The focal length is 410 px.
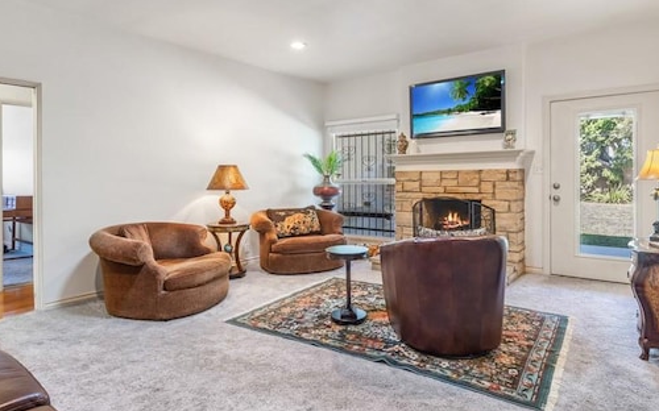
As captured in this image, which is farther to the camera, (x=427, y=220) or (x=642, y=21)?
(x=427, y=220)

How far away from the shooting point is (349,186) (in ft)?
20.8

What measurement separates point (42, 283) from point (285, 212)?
8.41 ft

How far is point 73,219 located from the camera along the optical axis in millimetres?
3733

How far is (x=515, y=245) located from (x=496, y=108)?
156cm

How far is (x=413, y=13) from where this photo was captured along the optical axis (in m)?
3.63

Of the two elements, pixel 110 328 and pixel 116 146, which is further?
pixel 116 146

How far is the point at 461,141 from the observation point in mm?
4945

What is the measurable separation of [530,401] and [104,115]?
406 centimetres

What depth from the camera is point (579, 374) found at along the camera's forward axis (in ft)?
7.57

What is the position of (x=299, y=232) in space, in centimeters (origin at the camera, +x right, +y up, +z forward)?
(-36, -33, 508)

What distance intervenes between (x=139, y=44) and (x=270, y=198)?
96.1 inches

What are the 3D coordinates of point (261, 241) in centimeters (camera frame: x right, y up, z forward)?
(-80, -42, 491)

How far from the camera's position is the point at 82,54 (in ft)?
12.2

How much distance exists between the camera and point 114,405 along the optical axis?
2076 mm

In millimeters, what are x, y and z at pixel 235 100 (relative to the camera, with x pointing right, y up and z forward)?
(-1177, 1317, 5110)

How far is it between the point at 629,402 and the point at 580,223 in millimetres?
2740

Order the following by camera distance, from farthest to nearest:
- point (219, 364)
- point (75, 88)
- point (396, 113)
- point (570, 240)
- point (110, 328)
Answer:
point (396, 113), point (570, 240), point (75, 88), point (110, 328), point (219, 364)

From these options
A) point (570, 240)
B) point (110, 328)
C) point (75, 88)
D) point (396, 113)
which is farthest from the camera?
point (396, 113)

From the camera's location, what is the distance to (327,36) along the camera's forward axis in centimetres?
422

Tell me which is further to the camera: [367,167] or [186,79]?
[367,167]

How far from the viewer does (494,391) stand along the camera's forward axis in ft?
6.95

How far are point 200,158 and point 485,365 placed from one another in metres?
3.67
